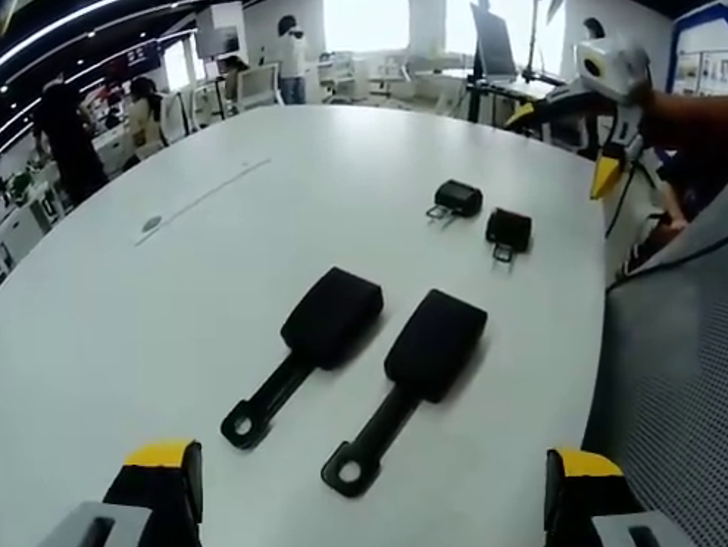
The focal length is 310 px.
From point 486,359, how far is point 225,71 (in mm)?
3321

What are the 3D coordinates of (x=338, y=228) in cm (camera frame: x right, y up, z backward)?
(-2.8, 5.0, -34.3)

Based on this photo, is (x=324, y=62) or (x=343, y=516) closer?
(x=343, y=516)

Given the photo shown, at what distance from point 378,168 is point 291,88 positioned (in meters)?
3.56

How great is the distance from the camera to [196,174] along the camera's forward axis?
20.40 inches

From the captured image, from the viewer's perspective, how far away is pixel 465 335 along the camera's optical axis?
203mm

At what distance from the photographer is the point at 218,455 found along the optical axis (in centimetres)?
16.6

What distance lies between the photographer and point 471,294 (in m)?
0.26

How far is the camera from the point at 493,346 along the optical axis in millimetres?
223

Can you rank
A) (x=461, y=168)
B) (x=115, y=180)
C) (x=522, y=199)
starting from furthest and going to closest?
1. (x=115, y=180)
2. (x=461, y=168)
3. (x=522, y=199)

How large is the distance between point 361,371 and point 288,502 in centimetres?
10.5

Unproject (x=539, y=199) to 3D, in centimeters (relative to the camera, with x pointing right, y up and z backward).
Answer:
(24.8, 11.1, -38.7)

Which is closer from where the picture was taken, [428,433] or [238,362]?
[428,433]

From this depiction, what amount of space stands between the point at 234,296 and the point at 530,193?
16.11 inches

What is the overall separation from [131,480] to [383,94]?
4765 millimetres

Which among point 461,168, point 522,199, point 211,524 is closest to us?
point 211,524

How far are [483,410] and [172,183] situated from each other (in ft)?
2.02

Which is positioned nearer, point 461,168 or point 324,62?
point 461,168

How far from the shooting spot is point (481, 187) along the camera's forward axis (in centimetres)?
40.7

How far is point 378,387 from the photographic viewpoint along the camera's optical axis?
0.20 m

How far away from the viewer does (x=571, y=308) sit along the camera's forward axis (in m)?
0.24

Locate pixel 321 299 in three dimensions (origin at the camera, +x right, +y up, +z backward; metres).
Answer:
(-0.031, -0.019, -0.225)

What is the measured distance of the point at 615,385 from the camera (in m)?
0.18
